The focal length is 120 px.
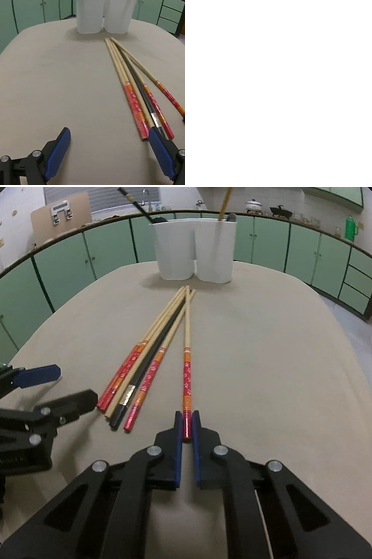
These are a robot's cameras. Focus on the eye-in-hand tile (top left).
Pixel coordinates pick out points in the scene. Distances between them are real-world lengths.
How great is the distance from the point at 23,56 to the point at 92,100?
195 millimetres

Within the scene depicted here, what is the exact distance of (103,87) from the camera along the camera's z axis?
6.75 inches

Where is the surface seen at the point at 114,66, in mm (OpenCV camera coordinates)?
(37, -45, 203)

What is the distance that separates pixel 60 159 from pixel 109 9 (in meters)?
0.310

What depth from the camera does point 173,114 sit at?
0.139m

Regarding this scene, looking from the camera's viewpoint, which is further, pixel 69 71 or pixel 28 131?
pixel 69 71

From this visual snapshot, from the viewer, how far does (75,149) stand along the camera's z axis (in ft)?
0.379

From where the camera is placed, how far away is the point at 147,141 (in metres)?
0.118

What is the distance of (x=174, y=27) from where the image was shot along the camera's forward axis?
1575 millimetres

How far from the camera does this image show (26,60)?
220 millimetres

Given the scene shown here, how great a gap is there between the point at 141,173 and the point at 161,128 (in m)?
0.058

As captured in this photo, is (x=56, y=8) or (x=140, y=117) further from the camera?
(x=56, y=8)

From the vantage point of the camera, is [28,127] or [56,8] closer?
[28,127]

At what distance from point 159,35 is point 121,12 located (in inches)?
6.54

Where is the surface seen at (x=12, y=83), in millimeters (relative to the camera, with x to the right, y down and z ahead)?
(-140, -16, 180)

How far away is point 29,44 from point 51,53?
92mm

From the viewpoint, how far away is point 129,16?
267 mm

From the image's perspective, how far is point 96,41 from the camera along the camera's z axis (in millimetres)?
265

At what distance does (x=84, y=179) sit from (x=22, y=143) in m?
0.079

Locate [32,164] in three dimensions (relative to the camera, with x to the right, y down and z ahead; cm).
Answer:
(-4.1, 4.6, 6.3)

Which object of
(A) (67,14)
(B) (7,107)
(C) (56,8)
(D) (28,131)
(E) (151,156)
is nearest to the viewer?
(E) (151,156)

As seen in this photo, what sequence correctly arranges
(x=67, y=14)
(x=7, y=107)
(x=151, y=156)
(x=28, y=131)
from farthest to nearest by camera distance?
(x=67, y=14) > (x=7, y=107) > (x=28, y=131) > (x=151, y=156)

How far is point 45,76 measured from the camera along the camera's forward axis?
186 millimetres
